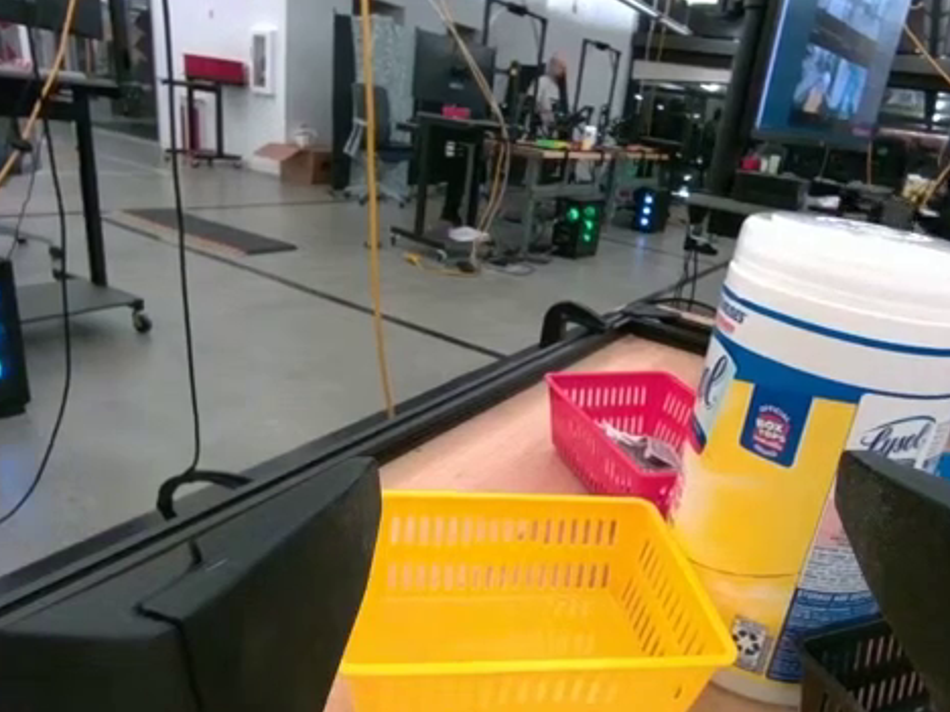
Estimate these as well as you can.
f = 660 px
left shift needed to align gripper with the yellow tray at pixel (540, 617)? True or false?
true

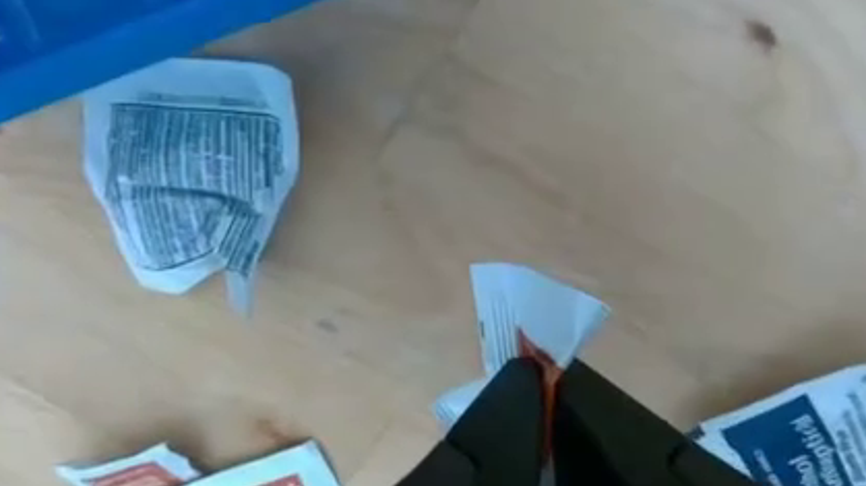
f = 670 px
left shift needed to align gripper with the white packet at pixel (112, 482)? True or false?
true

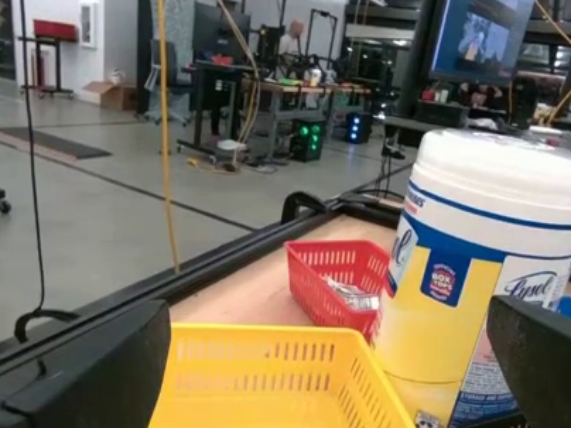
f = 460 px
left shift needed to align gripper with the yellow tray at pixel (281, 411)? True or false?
true

